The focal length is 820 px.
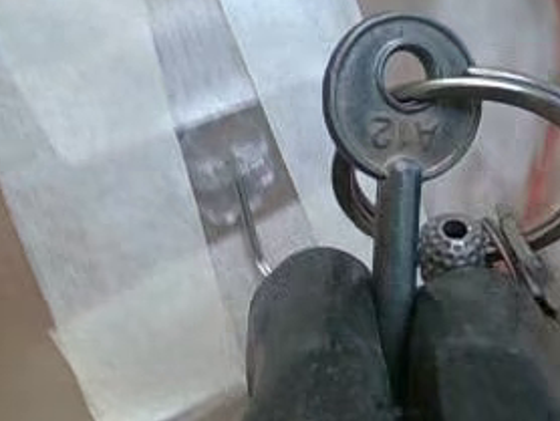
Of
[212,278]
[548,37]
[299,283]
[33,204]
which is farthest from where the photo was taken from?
[548,37]

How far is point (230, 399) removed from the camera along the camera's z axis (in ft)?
0.590

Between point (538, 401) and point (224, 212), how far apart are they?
0.113 m

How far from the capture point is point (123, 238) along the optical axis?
6.33 inches

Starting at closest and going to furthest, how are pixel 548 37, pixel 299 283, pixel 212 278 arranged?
pixel 299 283 → pixel 212 278 → pixel 548 37

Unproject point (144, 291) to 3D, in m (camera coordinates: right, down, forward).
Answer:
(-0.027, 0.016, 0.164)

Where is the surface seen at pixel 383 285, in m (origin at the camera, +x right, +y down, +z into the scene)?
(0.012, 0.009, 0.095)

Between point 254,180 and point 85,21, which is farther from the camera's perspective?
point 254,180

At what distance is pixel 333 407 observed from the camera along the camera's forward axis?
0.066 m

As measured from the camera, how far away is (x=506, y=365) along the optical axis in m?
0.072

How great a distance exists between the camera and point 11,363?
15.0 centimetres

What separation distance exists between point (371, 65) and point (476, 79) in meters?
0.013

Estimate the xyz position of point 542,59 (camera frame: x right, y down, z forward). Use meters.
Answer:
(0.075, -0.043, 0.231)

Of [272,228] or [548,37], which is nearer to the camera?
[272,228]

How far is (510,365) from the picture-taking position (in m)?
0.072

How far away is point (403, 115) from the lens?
0.322 feet

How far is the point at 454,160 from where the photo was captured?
0.329ft

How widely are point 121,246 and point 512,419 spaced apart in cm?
10.9

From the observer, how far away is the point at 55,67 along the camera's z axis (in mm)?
149

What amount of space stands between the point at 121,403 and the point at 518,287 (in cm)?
9.6

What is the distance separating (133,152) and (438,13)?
0.088m

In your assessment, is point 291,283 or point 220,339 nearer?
point 291,283
